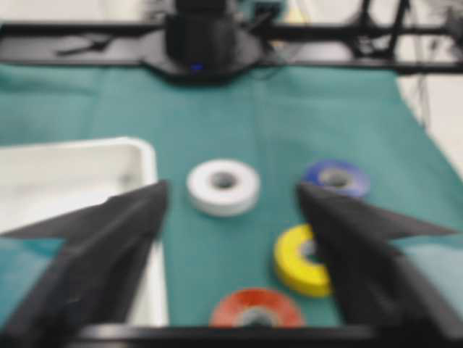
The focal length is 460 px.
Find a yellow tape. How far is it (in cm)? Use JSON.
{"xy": [304, 275], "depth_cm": 42.1}
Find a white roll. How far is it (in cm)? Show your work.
Pixel: (224, 186)
Opposite edges: (187, 188), (259, 188)
Apparent size = 259 - 187 = 72 px
Actual size ~ 7.9 cm
Distance from the camera = focal length * actual size / apparent size = 460 * 7.9 / 72 = 50.5 cm
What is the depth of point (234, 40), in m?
0.776
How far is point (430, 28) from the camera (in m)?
0.960
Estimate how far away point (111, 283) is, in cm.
13.2
